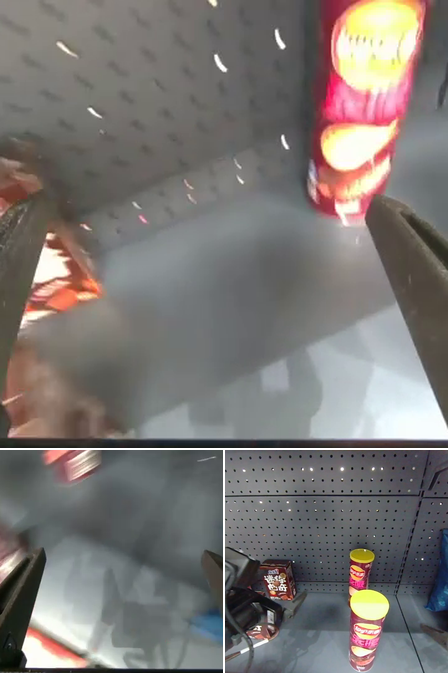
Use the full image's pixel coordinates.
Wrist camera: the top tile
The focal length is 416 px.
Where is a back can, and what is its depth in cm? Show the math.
Location: (357, 112)
Opposite edges: (319, 107), (404, 113)
Size in the image = √((404 − 319)² + (113 − 107)²) = 85 px
Actual size ≈ 5.3 cm
Depth = focal length × actual size ÷ size in the image = 416 × 5.3 ÷ 85 = 25.9 cm
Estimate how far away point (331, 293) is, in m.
0.33
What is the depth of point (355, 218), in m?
0.34
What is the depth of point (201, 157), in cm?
35.5
